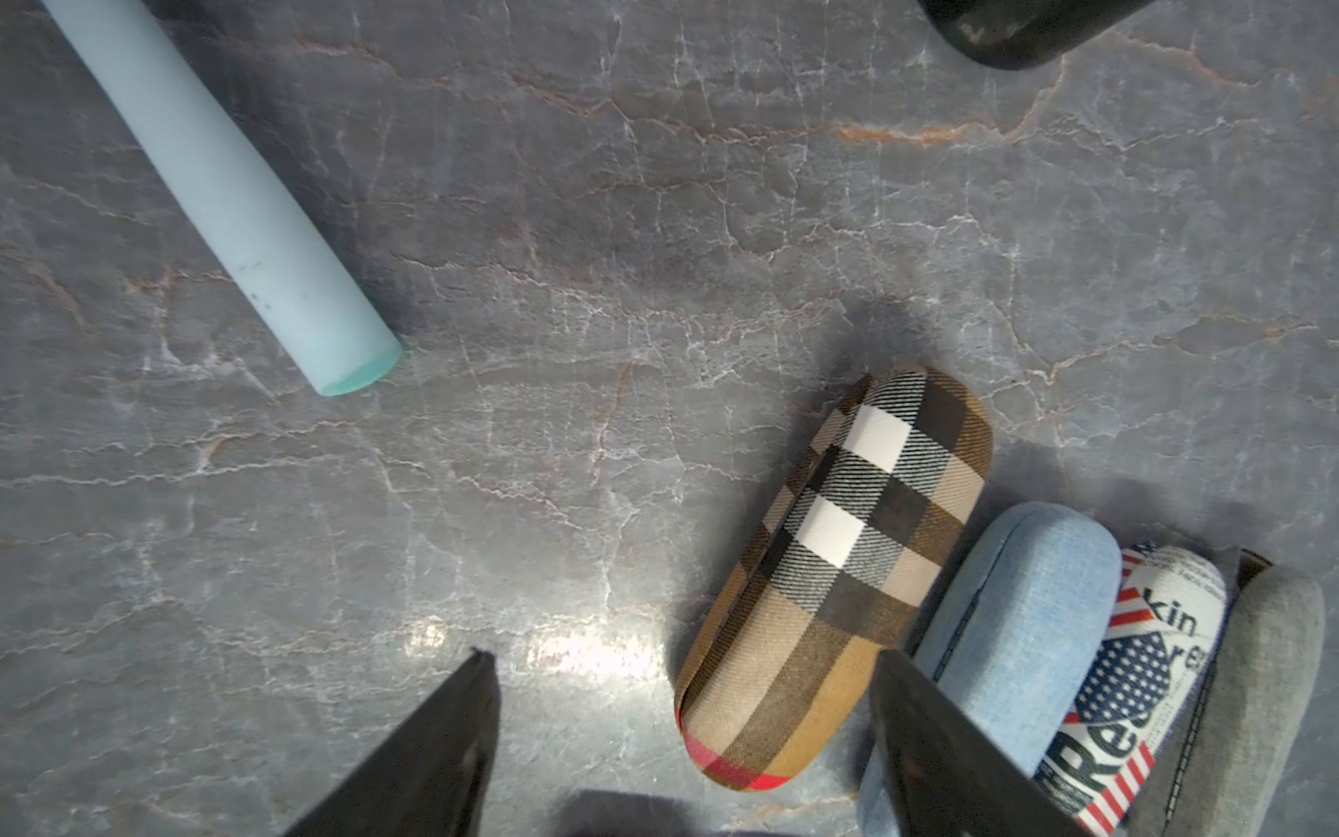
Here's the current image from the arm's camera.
Set the gripper width for the plaid case at pixel (848, 550): how wide is it in mm? No need to be exact. Just the number.
=> 61
Give me a length estimate for the plaid case at pixel (848, 550). Give it in mm. No need to be exact. Just the number.
=> 155
How far from the plaid case at pixel (848, 550) is the teal tube at pixel (253, 224) in mm? No need to be exact. Just the number.
=> 190
what depth is the plaid case at pixel (848, 550) at
Give it in mm. No need to be exact. Just the number.
=> 152
